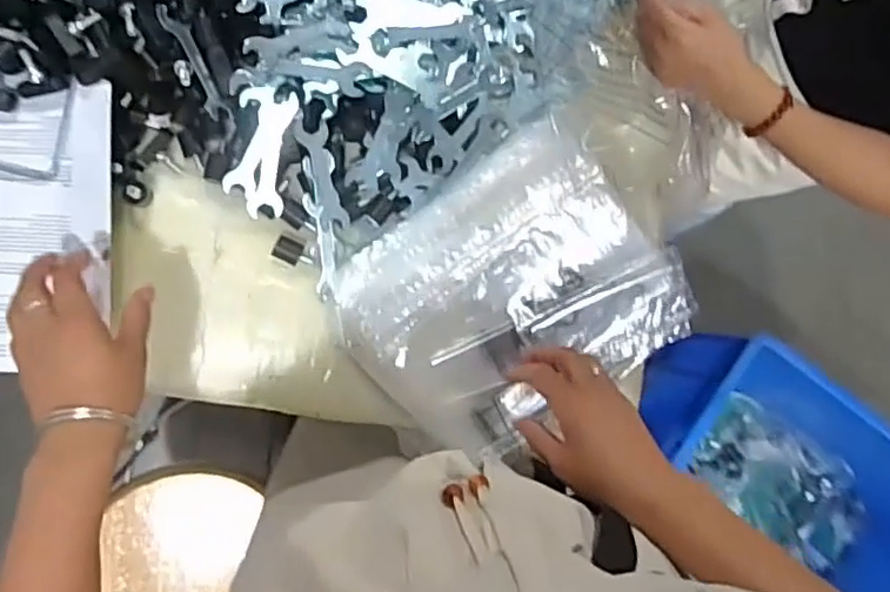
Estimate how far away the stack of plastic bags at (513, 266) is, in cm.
60.6
